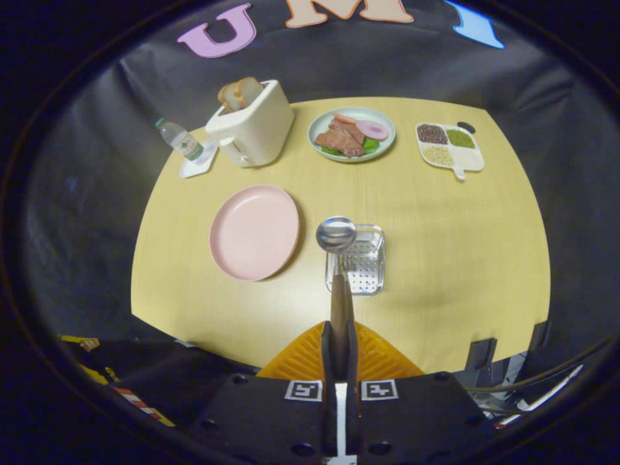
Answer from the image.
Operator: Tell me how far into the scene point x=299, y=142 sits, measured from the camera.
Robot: The camera is 49.7 cm from point x=299, y=142.
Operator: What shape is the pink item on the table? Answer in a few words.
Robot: Round and shallow.
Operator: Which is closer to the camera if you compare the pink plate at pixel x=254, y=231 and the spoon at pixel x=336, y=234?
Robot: The spoon sits closer.
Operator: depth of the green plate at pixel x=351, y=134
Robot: Approximately 41.4 cm.
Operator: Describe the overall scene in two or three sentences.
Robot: A gripper holds a spoon with a wooden handle over a light wood-coloured table set with food and kitchen items. On the table are a white toaster with bread, a bottle, a pink plate, a metal tray with holes, a dish of meat and vegetables, and a white divided dish with small grains or beans. Dark material surrounds the table, with colourful letters at the top.
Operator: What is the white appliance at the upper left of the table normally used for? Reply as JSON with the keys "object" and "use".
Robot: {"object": "toaster", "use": "toasting slices of bread"}
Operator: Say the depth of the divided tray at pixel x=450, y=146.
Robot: I'd say 36.3 cm.
